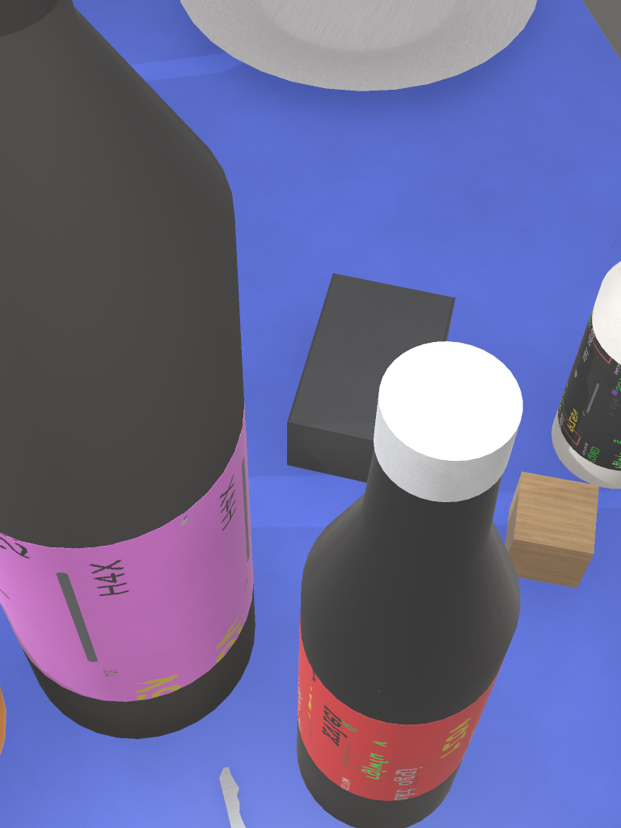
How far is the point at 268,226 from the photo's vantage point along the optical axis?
581 mm

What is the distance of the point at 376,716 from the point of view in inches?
12.80

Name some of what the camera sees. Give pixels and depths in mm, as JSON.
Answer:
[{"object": "block", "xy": [551, 529], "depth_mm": 457}]

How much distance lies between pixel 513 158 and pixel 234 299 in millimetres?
364

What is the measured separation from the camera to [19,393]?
9.86 inches

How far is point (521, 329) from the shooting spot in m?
0.549

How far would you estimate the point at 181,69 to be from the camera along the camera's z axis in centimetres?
64.2

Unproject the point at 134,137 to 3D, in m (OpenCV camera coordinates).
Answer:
(-0.035, -0.056, 0.239)

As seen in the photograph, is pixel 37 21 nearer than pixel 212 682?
Yes

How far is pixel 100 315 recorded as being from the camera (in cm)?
24.3

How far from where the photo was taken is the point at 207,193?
0.857ft

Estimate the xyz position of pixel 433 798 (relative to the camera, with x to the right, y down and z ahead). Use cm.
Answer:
(4.2, 13.1, 40.6)

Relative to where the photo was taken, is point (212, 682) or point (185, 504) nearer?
point (185, 504)

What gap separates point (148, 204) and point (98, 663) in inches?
7.30

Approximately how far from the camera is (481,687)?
0.323 metres

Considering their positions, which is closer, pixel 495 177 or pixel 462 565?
pixel 462 565

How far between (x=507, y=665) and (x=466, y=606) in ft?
0.582

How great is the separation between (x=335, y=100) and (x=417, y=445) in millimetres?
427
